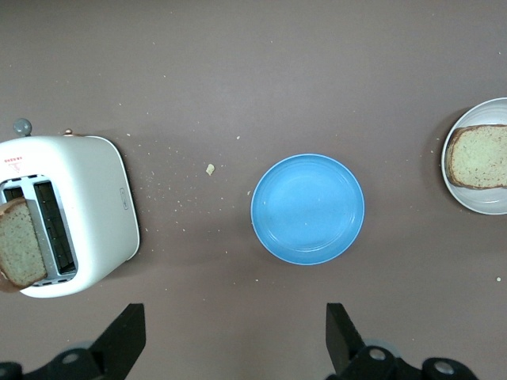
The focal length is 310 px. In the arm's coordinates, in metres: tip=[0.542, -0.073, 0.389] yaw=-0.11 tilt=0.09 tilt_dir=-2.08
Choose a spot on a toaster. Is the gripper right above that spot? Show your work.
Toaster: at (88, 206)
Going straight down, the gripper lands at: (257, 191)
Gap right in the image ≈ -0.228 m
Gap up in the image ≈ 0.005 m (measured parallel to the ground, though from here the point appears below the landing spot)
Image right, in the arm's axes = (cos(yaw), sin(yaw)) = (cos(-0.11), sin(-0.11)) = (0.994, -0.110)
Image up, in the arm's axes = (-sin(yaw), cos(yaw)) = (0.110, 0.994)
Move = gap right × image right + gap up × image up = -0.228 × (0.994, -0.110) + 0.005 × (0.110, 0.994) = (-0.226, 0.030) m
Target = tip + move = (0.542, -0.073) + (-0.226, 0.030) = (0.316, -0.043) m
Length of the move = √((-0.226)² + 0.030²) = 0.228 m
Lined up (within 0.02 m)? 0.228 ≥ 0.02, so no
